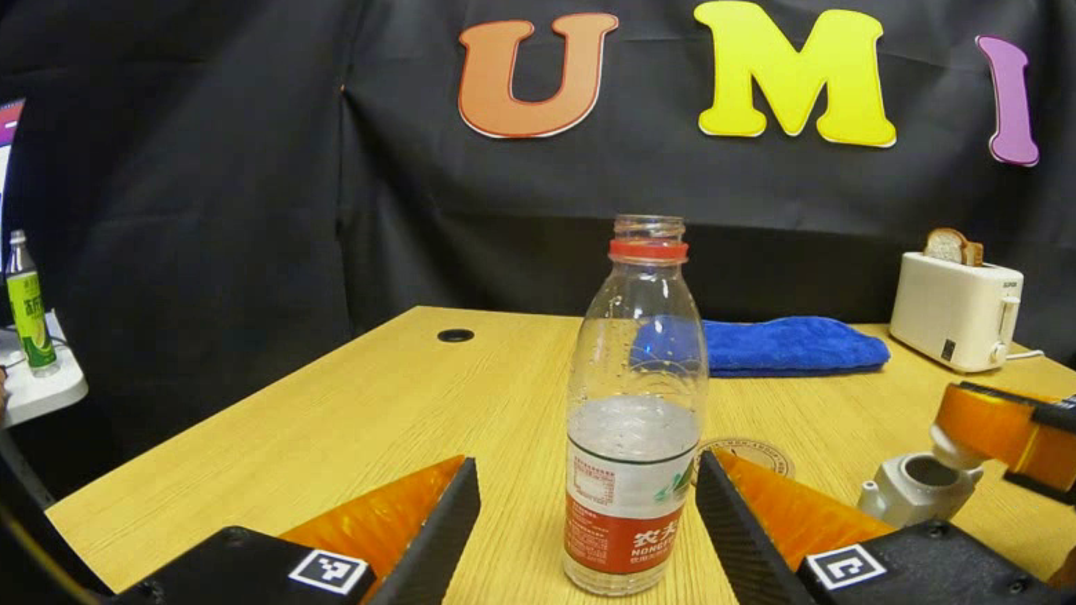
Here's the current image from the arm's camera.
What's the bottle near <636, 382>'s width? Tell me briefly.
About 5.1 centimetres.
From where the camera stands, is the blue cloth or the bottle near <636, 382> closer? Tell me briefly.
Closer: the bottle
